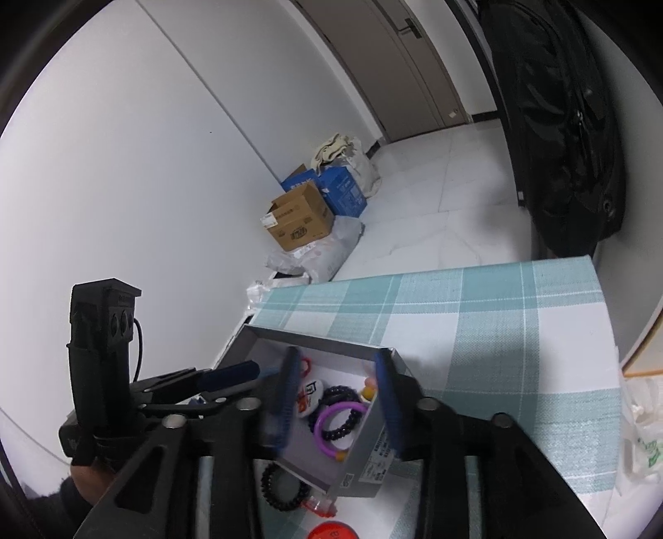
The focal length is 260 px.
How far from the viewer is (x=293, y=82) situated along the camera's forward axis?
4.443ft

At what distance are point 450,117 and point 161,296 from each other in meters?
2.45

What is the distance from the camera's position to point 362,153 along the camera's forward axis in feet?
4.68

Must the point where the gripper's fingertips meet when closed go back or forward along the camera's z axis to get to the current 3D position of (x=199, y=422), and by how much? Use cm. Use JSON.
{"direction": "back", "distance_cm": 6.1}

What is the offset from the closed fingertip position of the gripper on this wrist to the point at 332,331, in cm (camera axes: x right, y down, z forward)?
(-0.8, 1.2, 15.5)

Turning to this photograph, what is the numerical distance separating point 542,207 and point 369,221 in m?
1.06

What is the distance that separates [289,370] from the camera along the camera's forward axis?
0.314ft

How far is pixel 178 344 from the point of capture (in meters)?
0.89

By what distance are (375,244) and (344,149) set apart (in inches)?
23.84

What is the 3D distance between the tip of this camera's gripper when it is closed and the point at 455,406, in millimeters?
102

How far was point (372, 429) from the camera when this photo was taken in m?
0.13

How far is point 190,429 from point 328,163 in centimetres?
147.4

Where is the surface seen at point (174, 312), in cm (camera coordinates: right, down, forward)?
(-66.5, 9.9, 87.6)

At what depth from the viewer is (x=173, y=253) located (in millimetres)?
874

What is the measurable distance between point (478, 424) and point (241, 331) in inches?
9.70

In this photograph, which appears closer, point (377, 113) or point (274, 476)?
point (274, 476)

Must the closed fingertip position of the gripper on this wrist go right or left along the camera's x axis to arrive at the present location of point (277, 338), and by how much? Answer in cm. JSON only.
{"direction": "left", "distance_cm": 6.2}

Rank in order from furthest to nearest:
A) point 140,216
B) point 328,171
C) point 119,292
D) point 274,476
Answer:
point 328,171 > point 140,216 > point 274,476 > point 119,292

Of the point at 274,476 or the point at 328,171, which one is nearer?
the point at 274,476

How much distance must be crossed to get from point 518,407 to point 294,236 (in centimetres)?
113.5

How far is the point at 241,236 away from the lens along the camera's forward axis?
3.693 ft

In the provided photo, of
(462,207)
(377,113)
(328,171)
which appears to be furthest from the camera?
(377,113)

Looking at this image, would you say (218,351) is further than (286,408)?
Yes

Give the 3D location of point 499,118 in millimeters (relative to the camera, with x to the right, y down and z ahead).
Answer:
(1357, -1435, 1486)

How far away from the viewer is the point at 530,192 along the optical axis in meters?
0.31

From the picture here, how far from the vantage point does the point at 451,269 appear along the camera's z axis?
0.826 ft

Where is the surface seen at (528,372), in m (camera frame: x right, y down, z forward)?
(0.138, 0.061, 0.141)
